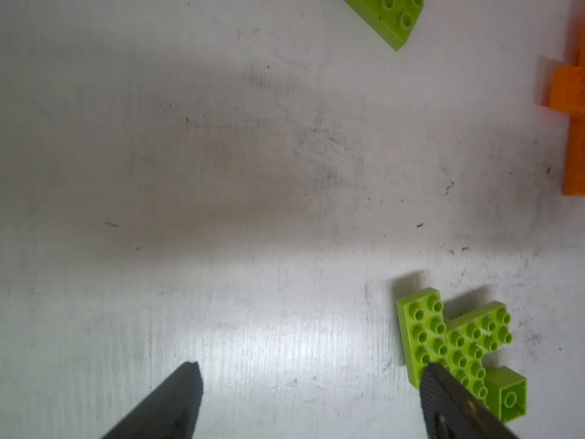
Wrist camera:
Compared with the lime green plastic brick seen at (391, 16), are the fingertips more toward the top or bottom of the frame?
The fingertips are nearer the bottom of the frame than the lime green plastic brick seen at (391, 16).
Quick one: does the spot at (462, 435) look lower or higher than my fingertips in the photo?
In the photo, the spot at (462, 435) appears lower than the fingertips.
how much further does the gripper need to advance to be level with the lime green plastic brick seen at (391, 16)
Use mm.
Looks like 144 mm.
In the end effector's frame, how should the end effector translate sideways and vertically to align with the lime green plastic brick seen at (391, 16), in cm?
Go 5.2 cm right and 12.8 cm up.
